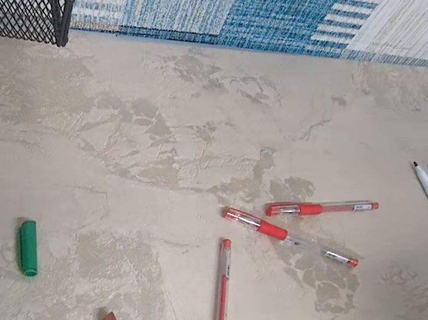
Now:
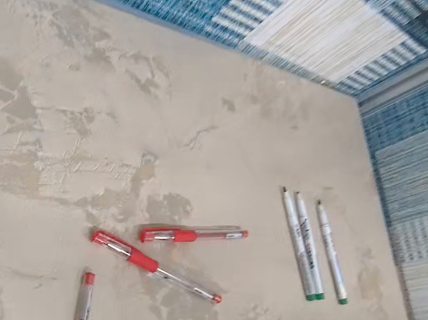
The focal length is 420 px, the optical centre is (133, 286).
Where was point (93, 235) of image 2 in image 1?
[226, 212]
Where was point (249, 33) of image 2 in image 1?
[350, 41]
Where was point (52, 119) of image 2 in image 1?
[183, 133]
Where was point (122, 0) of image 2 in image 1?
[228, 44]
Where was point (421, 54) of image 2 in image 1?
out of view
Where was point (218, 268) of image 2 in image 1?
[349, 236]
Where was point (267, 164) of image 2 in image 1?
[391, 146]
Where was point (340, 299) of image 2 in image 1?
out of view
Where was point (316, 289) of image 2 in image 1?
out of view
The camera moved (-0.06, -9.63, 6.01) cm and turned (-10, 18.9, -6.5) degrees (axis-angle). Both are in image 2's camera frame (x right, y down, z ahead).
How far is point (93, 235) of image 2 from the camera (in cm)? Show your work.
In image 1: (226, 212)
Lens distortion: small, but non-square pixels can throw off triangulation
Estimated depth ≈ 34.2 cm
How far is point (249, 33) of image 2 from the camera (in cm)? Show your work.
In image 1: (350, 41)
Lens distortion: small, but non-square pixels can throw off triangulation
Estimated depth ≈ 52.3 cm
